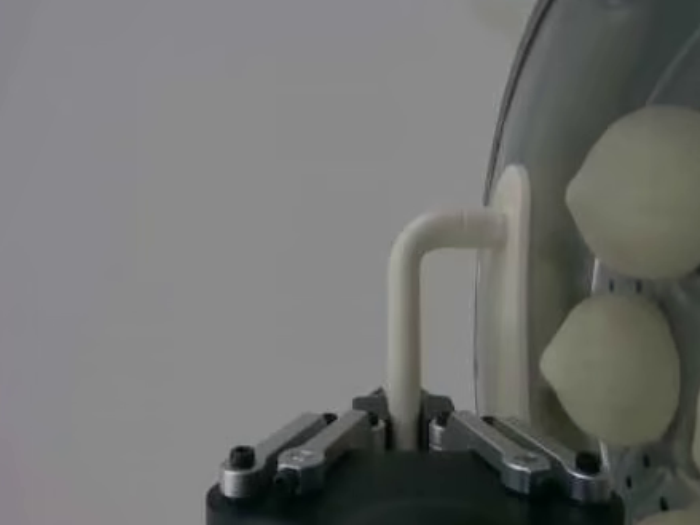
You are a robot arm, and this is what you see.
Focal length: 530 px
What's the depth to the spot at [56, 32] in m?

About 0.54 metres.

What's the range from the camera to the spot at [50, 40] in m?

About 0.54 metres.

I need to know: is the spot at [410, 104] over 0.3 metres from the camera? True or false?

True.

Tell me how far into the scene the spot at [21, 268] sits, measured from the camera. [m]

About 0.52 metres.

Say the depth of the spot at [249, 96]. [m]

About 0.54 metres.

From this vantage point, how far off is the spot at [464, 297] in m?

About 0.52 metres.

